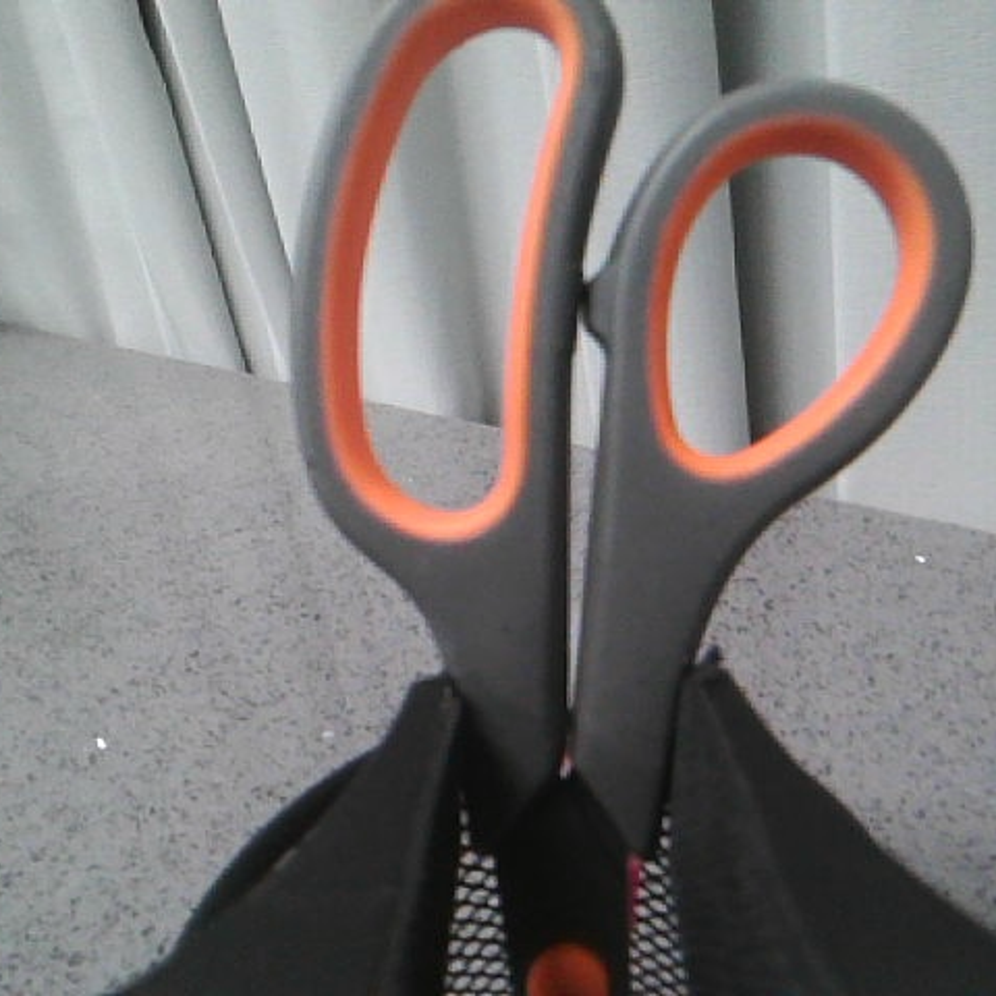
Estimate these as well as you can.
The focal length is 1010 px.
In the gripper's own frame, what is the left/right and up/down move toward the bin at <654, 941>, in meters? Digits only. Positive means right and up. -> [0.010, -0.036]
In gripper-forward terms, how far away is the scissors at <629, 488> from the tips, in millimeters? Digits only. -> 11
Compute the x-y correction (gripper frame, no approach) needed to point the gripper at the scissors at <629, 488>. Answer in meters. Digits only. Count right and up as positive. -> [0.006, 0.028]
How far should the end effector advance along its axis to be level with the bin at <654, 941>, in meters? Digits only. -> 0.008
